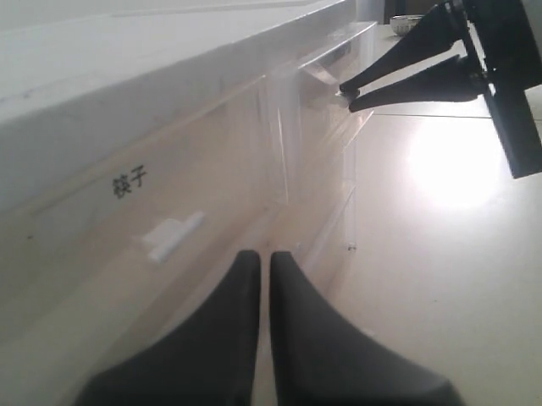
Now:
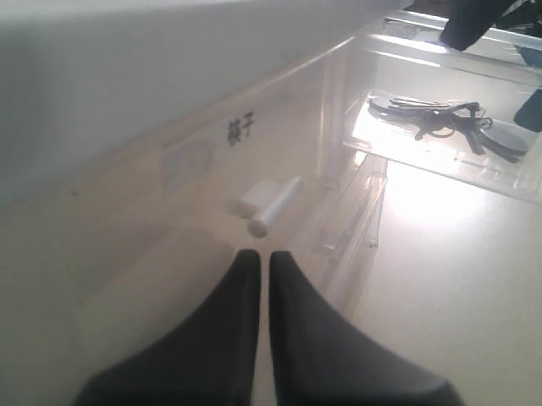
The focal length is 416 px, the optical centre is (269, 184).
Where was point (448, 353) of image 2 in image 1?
[439, 339]
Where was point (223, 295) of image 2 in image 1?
on the gripper
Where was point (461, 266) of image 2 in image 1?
[455, 256]
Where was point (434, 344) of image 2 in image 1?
[425, 331]
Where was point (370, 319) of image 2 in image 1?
[366, 311]
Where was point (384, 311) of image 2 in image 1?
[380, 303]
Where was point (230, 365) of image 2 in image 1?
on the gripper
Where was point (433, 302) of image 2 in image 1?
[426, 292]
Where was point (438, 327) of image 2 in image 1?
[430, 315]
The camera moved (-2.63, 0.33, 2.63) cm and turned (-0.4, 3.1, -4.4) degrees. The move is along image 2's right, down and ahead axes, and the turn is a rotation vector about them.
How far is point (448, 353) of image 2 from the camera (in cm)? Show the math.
Same point in image 1: (439, 339)
Lens distortion: small
Without the rotation = (439, 339) rotated by (0.4, -3.1, 4.4) degrees = (401, 344)
Disparity in x = 401 - 448 = -47 px
Pixels from centre = 401 - 269 = 132 px
Depth = (focal length * move right - pixels from centre * move ahead) / disparity = (416 * (-2.63) - 132 * 2.63) / (-47) = (-1094.08 - 347.16) / (-47) = -1441.24 / (-47) = 30.7 cm
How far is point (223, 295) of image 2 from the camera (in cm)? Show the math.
Same point in image 1: it moves with the camera, so can't triangulate
Depth by eye ~ 8.8 cm
